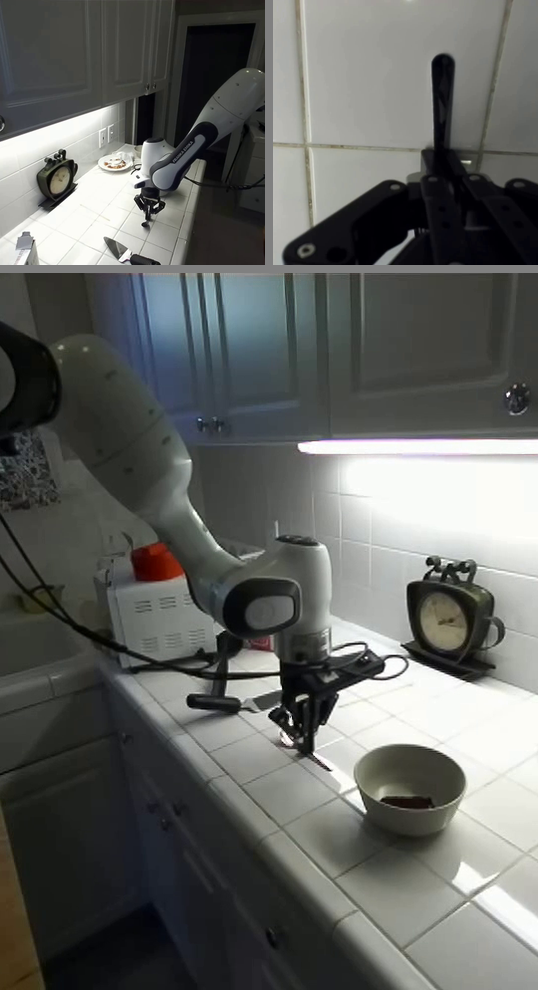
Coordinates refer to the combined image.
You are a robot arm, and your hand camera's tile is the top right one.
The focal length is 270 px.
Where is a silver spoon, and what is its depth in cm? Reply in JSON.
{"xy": [442, 95], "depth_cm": 15.4}
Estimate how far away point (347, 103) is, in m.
0.159
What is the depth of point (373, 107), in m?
0.160
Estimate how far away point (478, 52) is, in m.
0.149
